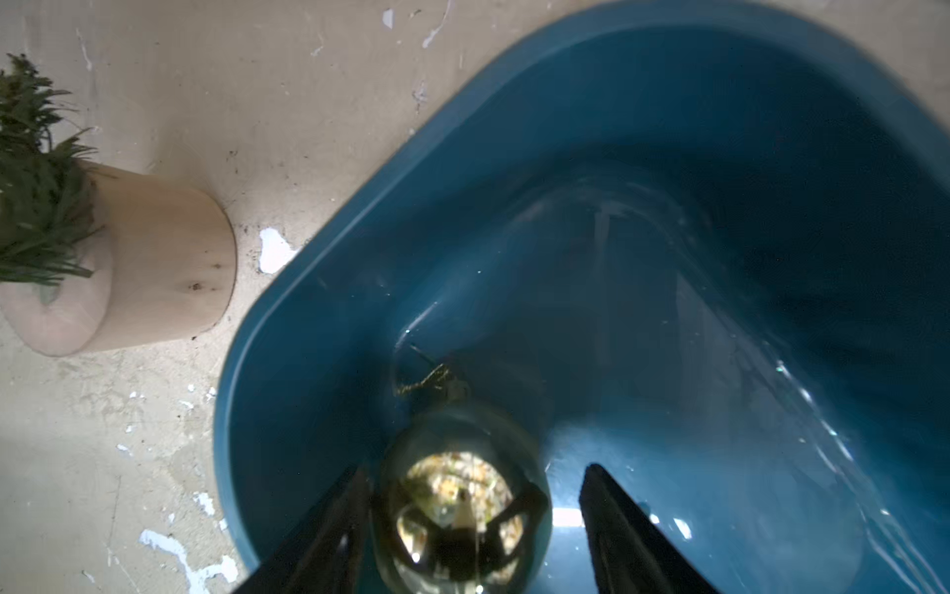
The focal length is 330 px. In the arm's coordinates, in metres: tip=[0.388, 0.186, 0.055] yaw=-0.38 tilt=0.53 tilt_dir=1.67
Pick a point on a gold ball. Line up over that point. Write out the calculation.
Gold ball: pixel (460, 510)
Where the gripper would land: (475, 486)
Gap right in the image ≈ -0.001 m
Gap up in the image ≈ 0.000 m
Image right, in the arm's axes = (cos(yaw), sin(yaw)) = (cos(-0.38), sin(-0.38)) = (0.929, -0.371)
Image up, in the arm's axes = (-sin(yaw), cos(yaw)) = (0.371, 0.929)
Move = gap right × image right + gap up × image up = -0.001 × (0.929, -0.371) + 0.000 × (0.371, 0.929) = (-0.001, 0.000) m
Goal = tip + move = (0.388, 0.186) + (-0.001, 0.000) = (0.387, 0.186) m
Length of the move = √((-0.001)² + 0.000²) = 0.001 m
Lined up to begin with (within 0.02 m)? 0.001 < 0.02, so yes
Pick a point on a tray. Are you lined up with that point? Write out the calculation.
Tray: pixel (359, 247)
Where the gripper would land: (475, 486)
Gap right in the image ≈ -0.027 m
Gap up in the image ≈ 0.062 m
Image right, in the arm's axes = (cos(yaw), sin(yaw)) = (cos(-0.38), sin(-0.38)) = (0.929, -0.371)
Image up, in the arm's axes = (-sin(yaw), cos(yaw)) = (0.371, 0.929)
Move = gap right × image right + gap up × image up = -0.027 × (0.929, -0.371) + 0.062 × (0.371, 0.929) = (-0.002, 0.068) m
Goal = tip + move = (0.388, 0.186) + (-0.002, 0.068) = (0.386, 0.254) m
Length of the move = √((-0.002)² + 0.068²) = 0.068 m
Lined up (within 0.02 m)? 0.068 ≥ 0.02, so no
